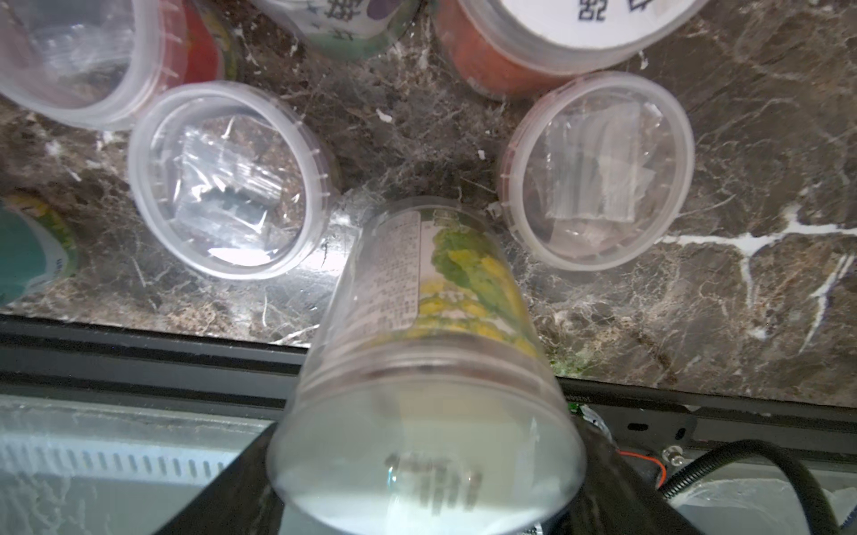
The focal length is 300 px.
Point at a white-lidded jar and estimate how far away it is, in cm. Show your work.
Pixel: (233, 175)
Endpoints: (161, 242), (298, 116)
Size in pixels = √((298 − 161)² + (242 − 116)²) = 186 px
True size ≈ 7.0 cm
Depth = focal length × true size / size in pixels = 300 × 7.0 / 186 = 11.3 cm
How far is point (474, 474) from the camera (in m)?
0.069
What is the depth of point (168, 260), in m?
0.187
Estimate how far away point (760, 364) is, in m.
0.219
